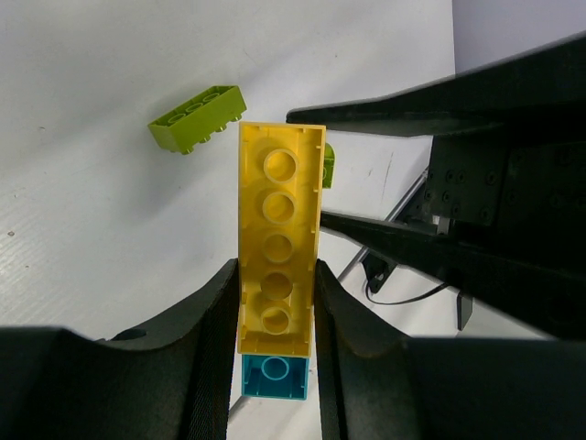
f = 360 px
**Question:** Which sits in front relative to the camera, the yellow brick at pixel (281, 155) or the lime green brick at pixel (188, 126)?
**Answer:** The yellow brick

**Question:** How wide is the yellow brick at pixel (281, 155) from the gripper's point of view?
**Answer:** 0.029 m

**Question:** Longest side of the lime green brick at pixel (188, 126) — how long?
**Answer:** 0.068 m

